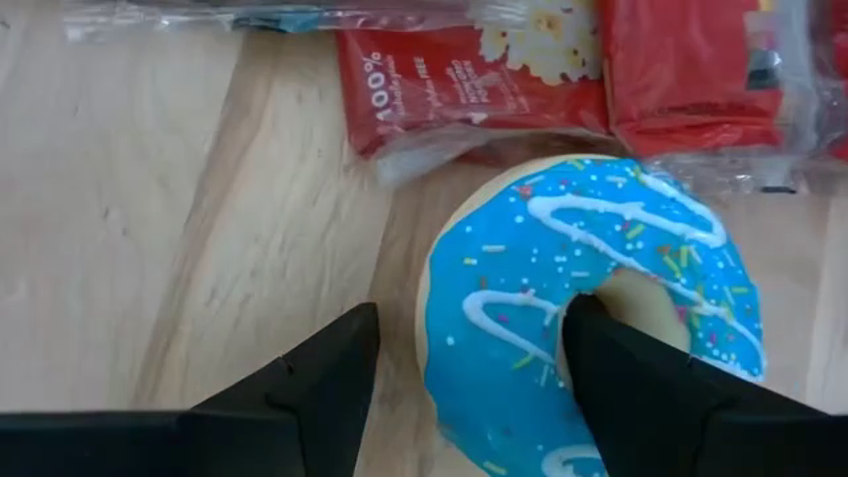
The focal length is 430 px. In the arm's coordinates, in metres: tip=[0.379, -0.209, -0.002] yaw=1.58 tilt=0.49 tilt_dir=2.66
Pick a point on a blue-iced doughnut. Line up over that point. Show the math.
Blue-iced doughnut: at (510, 272)
Where the gripper would land: (467, 317)
Gap right in the image ≈ 0.000 m
Gap up in the image ≈ 0.011 m
Image right, in the arm's axes = (cos(yaw), sin(yaw)) = (cos(1.58), sin(1.58)) = (-0.009, 1.000)
Image up, in the arm's axes = (-sin(yaw), cos(yaw)) = (-1.000, -0.009)
Move = gap right × image right + gap up × image up = 0.000 × (-0.009, 1.000) + 0.011 × (-1.000, -0.009) = (-0.011, 0.000) m
Goal = tip + move = (0.379, -0.209) + (-0.011, 0.000) = (0.368, -0.209) m
Distance to move = √((-0.011)² + 0.000²) = 0.011 m
Lined up already (within 0.02 m)? 0.011 < 0.02, so yes
